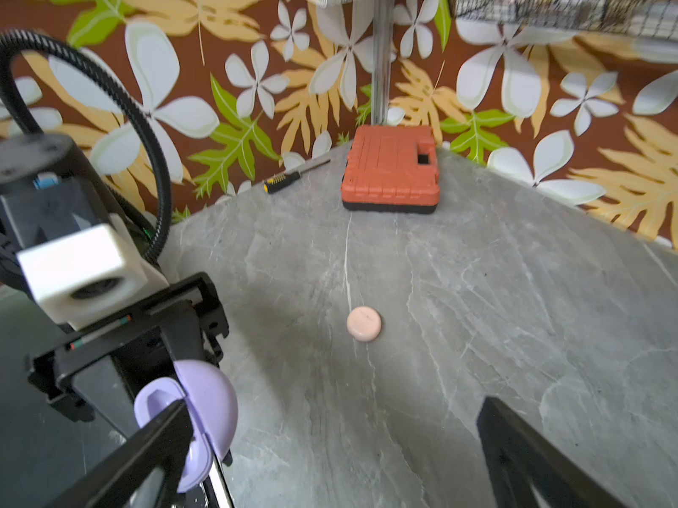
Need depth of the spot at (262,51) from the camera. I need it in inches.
23.8
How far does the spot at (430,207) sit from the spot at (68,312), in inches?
21.5
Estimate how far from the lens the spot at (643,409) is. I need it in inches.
13.3
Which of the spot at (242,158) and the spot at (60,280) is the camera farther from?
spot at (242,158)
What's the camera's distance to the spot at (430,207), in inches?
22.2
